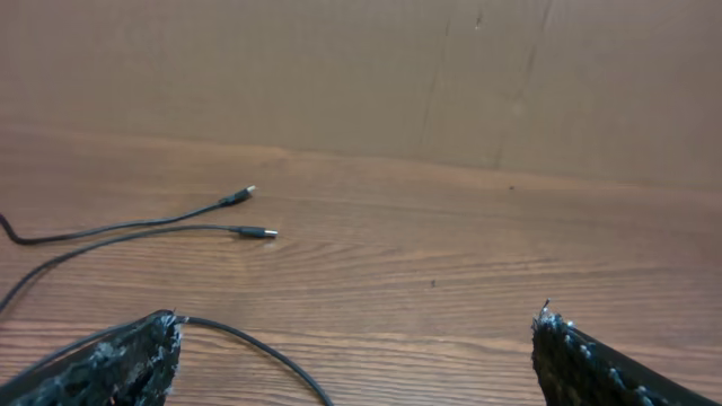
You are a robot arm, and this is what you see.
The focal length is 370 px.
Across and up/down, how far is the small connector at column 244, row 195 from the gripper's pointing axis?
left: 14.7 cm / down: 11.9 cm

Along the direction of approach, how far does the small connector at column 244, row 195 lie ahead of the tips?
34.3 cm

